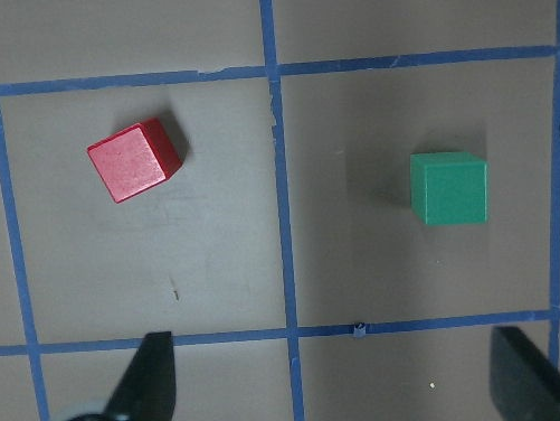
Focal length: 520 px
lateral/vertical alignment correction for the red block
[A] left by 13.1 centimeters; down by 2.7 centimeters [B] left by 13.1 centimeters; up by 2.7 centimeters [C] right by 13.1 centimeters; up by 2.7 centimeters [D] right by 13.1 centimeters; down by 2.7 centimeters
[B] left by 13.1 centimeters; up by 2.7 centimeters
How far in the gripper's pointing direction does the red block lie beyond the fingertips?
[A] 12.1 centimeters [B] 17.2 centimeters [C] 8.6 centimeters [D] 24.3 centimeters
[D] 24.3 centimeters
